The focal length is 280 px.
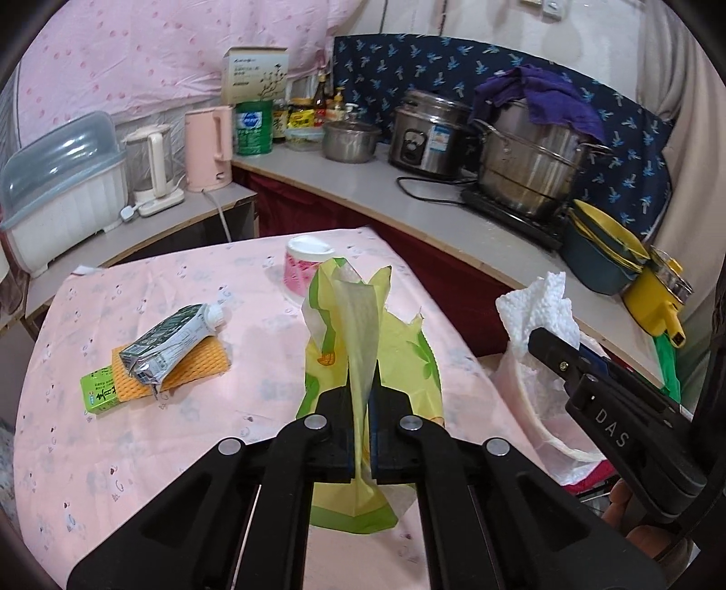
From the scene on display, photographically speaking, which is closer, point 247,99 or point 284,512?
point 284,512

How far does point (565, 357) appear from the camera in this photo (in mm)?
120

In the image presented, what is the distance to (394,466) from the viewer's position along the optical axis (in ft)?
0.217

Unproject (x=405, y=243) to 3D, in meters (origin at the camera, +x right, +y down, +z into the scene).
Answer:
(0.086, -0.106, 0.570)

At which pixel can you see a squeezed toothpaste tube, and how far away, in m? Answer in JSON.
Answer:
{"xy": [175, 340], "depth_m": 0.215}

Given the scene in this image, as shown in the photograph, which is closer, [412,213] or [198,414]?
[198,414]

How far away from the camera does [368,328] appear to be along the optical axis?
11.9cm

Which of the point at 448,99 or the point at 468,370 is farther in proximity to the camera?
the point at 448,99

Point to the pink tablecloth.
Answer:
[136,444]

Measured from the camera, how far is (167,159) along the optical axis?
51.9cm

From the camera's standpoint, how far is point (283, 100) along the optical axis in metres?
0.846

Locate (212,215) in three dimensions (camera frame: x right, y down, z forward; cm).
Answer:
(-37.3, -19.4, 59.5)

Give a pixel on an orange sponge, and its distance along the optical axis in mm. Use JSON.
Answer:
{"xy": [200, 363], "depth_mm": 245}

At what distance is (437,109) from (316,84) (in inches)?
25.29

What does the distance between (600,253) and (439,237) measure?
350 mm

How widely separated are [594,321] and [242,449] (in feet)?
1.835

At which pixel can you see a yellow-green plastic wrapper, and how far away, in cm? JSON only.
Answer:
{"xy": [363, 326], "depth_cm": 11.8}

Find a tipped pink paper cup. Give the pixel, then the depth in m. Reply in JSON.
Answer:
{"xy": [304, 263], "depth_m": 0.316}

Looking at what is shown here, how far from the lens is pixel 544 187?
1.654ft

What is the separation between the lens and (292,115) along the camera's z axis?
87.9 cm

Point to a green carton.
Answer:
[100, 390]

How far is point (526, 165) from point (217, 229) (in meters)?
0.753

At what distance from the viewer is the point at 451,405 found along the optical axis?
27.4 cm
